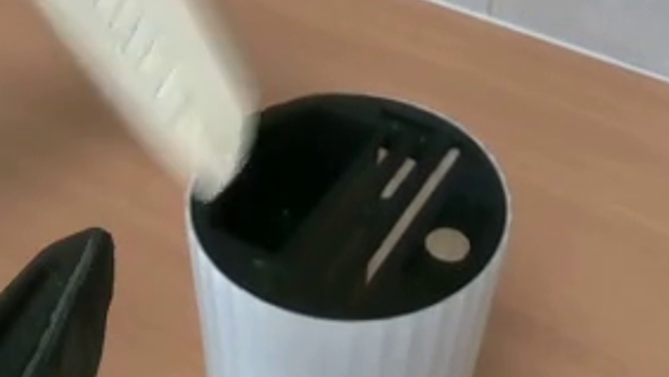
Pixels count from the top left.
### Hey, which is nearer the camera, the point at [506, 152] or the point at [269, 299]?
point at [269, 299]

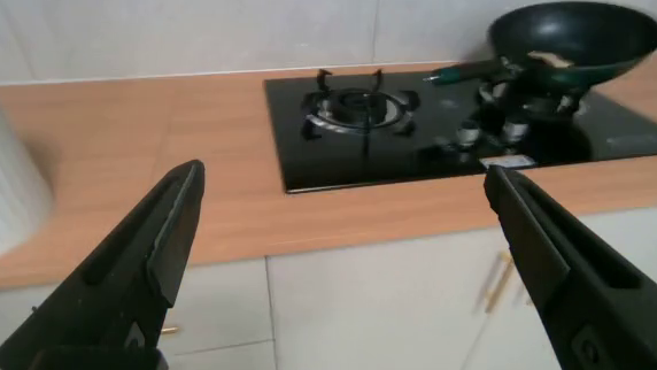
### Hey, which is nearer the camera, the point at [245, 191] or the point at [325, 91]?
point at [245, 191]

